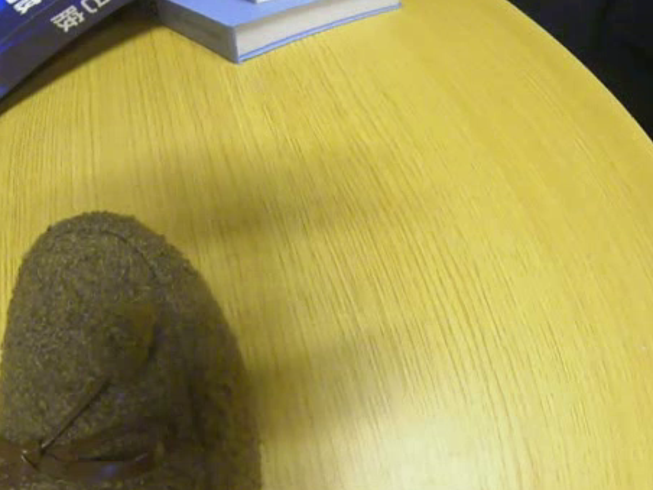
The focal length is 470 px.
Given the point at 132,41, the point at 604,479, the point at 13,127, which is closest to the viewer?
the point at 604,479

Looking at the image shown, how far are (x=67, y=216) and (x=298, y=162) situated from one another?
115mm

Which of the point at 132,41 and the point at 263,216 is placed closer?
the point at 263,216

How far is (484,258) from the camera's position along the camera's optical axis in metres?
0.206

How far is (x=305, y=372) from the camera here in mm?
178

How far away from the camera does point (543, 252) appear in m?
0.211

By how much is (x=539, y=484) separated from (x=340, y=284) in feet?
0.427

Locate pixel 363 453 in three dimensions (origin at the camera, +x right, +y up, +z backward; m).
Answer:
(0.016, -0.089, -0.164)

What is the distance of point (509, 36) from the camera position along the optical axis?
0.300 meters

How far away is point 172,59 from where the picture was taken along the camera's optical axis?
0.860ft

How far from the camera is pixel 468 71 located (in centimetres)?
27.2

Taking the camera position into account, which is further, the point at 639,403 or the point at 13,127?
the point at 13,127

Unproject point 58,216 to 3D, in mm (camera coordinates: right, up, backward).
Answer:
(-128, 23, -207)

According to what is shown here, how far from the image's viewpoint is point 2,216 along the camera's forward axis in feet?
0.678

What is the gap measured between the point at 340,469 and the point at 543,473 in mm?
89

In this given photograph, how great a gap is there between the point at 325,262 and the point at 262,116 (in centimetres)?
9.9

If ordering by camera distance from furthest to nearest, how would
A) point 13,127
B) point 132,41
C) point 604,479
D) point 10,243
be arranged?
point 132,41, point 13,127, point 10,243, point 604,479

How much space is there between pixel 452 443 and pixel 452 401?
0.019 metres

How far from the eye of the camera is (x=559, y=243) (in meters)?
0.214

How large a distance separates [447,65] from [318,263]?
0.177 metres

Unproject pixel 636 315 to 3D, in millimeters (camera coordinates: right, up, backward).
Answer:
(157, -28, -200)

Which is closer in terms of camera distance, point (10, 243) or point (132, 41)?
point (10, 243)

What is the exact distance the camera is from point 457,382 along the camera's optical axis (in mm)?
179
